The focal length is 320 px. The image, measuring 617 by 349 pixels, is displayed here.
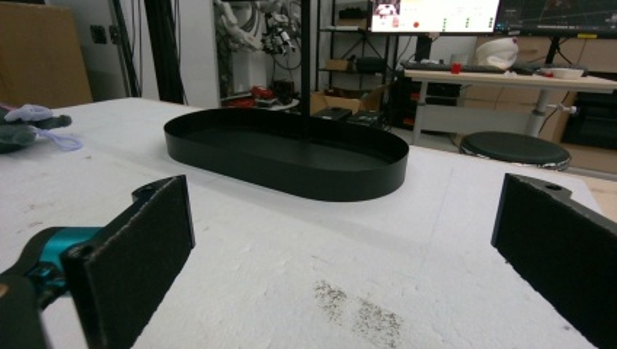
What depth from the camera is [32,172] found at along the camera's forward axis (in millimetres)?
319

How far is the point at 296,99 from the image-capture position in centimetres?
319.7

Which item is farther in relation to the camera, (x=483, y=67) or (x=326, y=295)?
(x=483, y=67)

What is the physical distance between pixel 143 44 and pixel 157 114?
122.5cm

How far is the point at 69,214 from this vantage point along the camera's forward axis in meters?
0.248

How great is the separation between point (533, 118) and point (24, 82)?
8.443 ft

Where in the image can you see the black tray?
(291, 156)

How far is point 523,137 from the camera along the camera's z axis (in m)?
1.118

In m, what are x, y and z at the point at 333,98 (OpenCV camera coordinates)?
(0.212, -0.622, 2.558)

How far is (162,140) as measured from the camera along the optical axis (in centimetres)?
42.2

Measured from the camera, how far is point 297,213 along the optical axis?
0.259 metres

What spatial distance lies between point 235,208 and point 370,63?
9.523ft

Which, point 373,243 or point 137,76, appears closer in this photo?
point 373,243

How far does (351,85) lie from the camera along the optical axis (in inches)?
123.08

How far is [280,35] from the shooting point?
9.624 ft

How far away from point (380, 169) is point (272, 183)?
3.88 inches

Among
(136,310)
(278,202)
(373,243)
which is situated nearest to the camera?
(136,310)

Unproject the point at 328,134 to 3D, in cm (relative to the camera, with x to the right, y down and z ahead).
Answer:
(2.7, -5.3, 41.6)
